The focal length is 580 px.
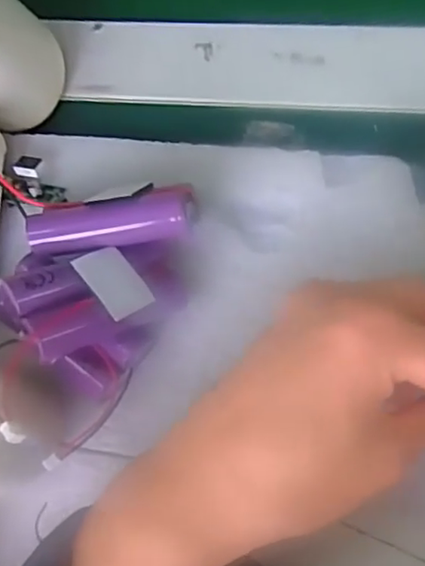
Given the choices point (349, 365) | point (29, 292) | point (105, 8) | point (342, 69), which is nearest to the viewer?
point (349, 365)

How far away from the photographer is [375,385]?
16.0 centimetres

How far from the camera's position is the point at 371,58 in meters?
0.29

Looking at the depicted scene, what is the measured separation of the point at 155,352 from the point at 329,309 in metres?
0.11

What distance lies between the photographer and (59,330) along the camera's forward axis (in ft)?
0.77

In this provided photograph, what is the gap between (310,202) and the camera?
0.872ft

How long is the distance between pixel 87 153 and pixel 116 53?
5.9 cm

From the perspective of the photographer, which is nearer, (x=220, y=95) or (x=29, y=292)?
(x=29, y=292)

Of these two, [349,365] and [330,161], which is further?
[330,161]

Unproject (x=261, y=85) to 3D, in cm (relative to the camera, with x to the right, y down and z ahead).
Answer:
(2.6, -9.3, 29.9)

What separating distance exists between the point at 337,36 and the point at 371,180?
0.248 ft

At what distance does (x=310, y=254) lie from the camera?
0.26 m

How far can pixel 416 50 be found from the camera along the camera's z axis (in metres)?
0.28

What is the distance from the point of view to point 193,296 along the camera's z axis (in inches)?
10.39

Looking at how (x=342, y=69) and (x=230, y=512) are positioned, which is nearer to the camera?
(x=230, y=512)

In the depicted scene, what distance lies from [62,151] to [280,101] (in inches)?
4.20

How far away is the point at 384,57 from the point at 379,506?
208 mm

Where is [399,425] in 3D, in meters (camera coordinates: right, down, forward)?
(0.061, 0.046, 0.176)

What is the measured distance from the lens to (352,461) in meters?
0.16

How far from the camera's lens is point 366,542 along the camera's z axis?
8.81 inches

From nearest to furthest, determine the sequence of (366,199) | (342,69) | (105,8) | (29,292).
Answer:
(29,292)
(366,199)
(342,69)
(105,8)

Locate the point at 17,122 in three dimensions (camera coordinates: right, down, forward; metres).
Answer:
(-0.090, -0.073, 0.305)

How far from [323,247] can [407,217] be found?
38 millimetres
